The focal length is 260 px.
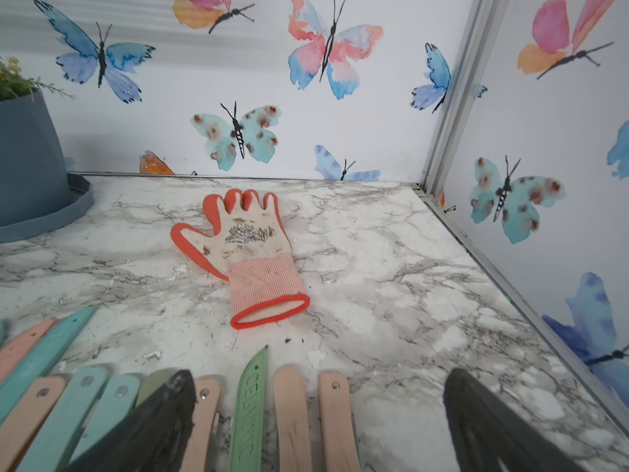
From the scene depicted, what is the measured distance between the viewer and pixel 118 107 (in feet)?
1.380

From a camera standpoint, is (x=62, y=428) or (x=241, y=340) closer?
(x=62, y=428)

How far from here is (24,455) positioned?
0.149 m

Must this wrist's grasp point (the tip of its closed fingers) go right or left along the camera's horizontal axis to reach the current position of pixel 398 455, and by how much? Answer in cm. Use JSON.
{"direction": "right", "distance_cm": 5.4}

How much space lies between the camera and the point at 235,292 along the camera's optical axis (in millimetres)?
253

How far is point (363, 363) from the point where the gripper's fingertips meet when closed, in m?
0.139

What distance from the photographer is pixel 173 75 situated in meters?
0.404

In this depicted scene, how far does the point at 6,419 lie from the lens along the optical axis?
157 millimetres

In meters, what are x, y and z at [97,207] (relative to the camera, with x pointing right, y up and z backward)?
(-0.294, 0.035, -0.356)

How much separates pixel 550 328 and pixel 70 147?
2.403 feet

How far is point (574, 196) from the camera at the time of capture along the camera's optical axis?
28.2 centimetres

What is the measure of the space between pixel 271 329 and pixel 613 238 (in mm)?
327

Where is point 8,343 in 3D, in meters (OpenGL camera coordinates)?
(-0.228, -0.074, -0.195)

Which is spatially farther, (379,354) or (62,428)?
(379,354)

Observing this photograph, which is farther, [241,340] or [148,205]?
[148,205]

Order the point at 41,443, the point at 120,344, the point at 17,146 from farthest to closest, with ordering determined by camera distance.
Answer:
the point at 17,146, the point at 120,344, the point at 41,443

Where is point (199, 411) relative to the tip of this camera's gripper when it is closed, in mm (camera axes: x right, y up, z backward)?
(-75, -55, -75)

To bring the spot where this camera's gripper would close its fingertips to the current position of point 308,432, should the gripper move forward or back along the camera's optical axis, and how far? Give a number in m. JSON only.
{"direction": "forward", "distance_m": 0.072}

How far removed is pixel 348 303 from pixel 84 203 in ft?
1.143

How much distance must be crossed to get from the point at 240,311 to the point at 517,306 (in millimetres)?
302

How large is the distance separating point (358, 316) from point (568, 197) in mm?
258

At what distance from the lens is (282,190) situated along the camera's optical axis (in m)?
0.452

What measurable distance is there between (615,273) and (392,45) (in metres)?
0.375

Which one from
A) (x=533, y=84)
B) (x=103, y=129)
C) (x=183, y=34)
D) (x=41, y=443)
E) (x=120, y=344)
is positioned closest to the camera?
(x=41, y=443)

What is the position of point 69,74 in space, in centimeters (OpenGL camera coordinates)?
(-36.8, 22.5, -39.2)

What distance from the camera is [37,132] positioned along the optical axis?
273 millimetres

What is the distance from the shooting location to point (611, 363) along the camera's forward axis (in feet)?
0.798
